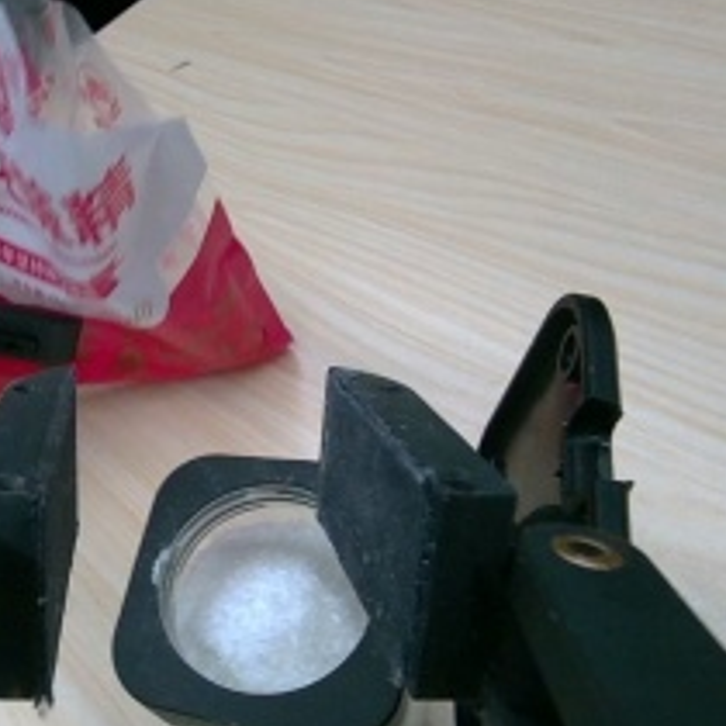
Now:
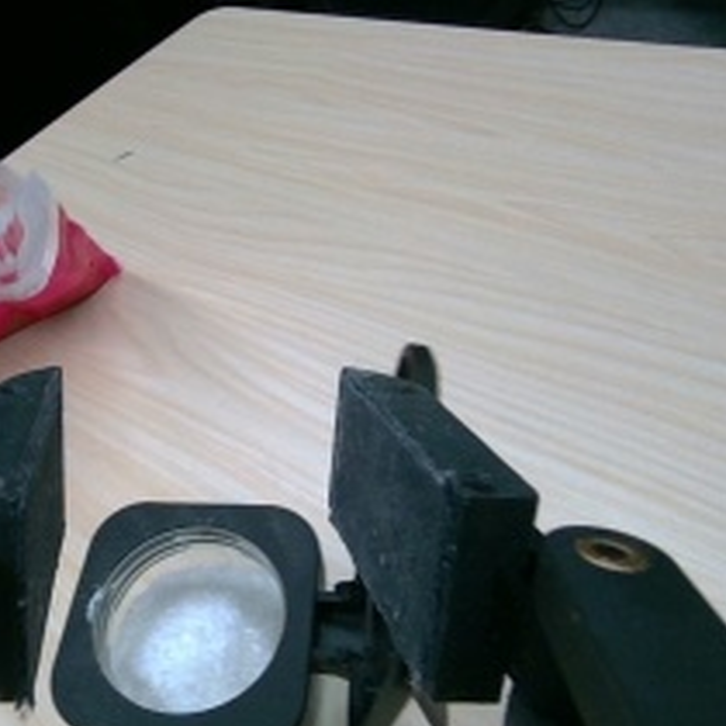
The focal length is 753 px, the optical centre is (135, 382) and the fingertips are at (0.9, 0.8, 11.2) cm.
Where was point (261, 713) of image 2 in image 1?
[345, 700]
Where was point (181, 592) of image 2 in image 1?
[253, 553]
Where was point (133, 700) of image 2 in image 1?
[202, 672]
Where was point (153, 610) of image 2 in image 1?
[222, 570]
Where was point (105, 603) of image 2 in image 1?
[171, 564]
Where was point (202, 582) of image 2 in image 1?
[275, 542]
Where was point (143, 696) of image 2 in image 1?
[211, 666]
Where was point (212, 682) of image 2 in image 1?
[288, 655]
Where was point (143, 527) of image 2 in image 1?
[214, 481]
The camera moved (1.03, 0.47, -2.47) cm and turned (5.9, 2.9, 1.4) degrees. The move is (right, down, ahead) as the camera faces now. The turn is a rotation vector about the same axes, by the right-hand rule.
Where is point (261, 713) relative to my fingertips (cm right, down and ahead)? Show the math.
Match in image 1: (345, 700)
Lens distortion: small
Corrected for the turn = (345, 700) rotated by (-5.9, -2.9, -1.4) degrees = (323, 786)
Parallax in y = 786 - 713 = 73 px
Pixels from centre = 786 - 382 = 404 px
Depth = (focal length × move down - pixels from centre × move ahead) / parallax = (753 × 0.47 - 404 × (-2.47)) / 73 = (353.91 - (-997.88)) / 73 = 1351.79 / 73 = 18.5 cm
Right of the camera = (x - centre x) × depth / focal length = (261 - 135) × 18.5 / 753 = 3.1 cm
Down from the camera = (y - centre y) × depth / focal length = (713 - 382) × 18.5 / 753 = 8.1 cm
Offset = (right, down, depth) - fingertips = (3.1, 8.1, 18.5) - (0.9, 0.8, 11.2) = (2.2, 7.3, 7.3) cm
Would closing now pinch that exact spot? no
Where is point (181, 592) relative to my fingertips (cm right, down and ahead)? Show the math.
Match in image 1: (253, 553)
Lens distortion: small
Corrected for the turn = (253, 553) rotated by (-5.9, -2.9, -1.4) degrees = (222, 633)
Parallax in x = 222 - 181 = 41 px
Pixels from centre = 222 - 135 = 87 px
Depth = (focal length × move right - pixels from centre × move ahead) / parallax = (753 × 1.03 - 87 × (-2.47)) / 41 = (775.59 - (-214.89)) / 41 = 990.48 / 41 = 24.2 cm
Right of the camera = (x - centre x) × depth / focal length = (181 - 135) × 24.2 / 753 = 1.5 cm
Down from the camera = (y - centre y) × depth / focal length = (592 - 382) × 24.2 / 753 = 6.7 cm
Offset = (right, down, depth) - fingertips = (1.5, 6.7, 24.2) - (0.9, 0.8, 11.2) = (0.6, 5.9, 13.0) cm
Would closing now pinch that exact spot? no
